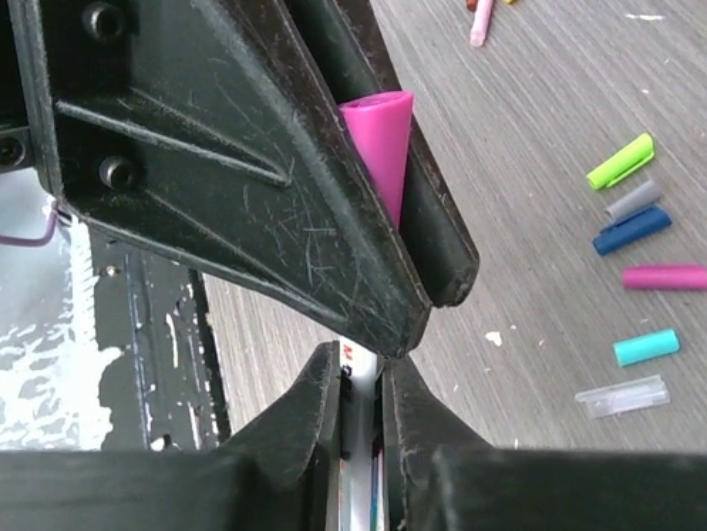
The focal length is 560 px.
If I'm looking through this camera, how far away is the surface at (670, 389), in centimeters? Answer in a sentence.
The depth of the surface at (670, 389) is 27.6 centimeters.

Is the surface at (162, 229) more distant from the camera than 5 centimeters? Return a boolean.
True

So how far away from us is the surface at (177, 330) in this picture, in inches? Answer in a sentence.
The distance from the camera to the surface at (177, 330) is 17.6 inches.

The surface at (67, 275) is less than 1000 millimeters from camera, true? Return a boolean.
True

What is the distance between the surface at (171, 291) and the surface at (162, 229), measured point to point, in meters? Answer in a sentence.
The straight-line distance between the surface at (171, 291) and the surface at (162, 229) is 0.368 meters.

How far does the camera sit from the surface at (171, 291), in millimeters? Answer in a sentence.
Along the camera's viewing axis, the surface at (171, 291) is 466 millimeters out.

